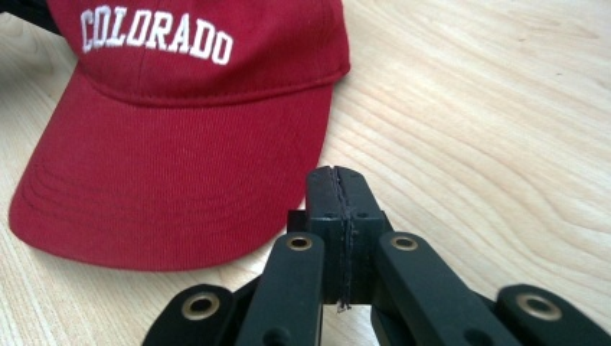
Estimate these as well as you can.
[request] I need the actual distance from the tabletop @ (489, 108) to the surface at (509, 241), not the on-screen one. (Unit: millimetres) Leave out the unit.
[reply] 85
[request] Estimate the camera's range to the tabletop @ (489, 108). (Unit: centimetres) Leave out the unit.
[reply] 18.3
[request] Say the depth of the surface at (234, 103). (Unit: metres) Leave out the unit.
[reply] 0.158
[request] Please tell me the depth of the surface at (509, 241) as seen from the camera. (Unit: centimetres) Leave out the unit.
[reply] 13.6
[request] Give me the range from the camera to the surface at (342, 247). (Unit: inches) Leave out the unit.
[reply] 3.0
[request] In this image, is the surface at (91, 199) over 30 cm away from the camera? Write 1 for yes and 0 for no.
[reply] 0
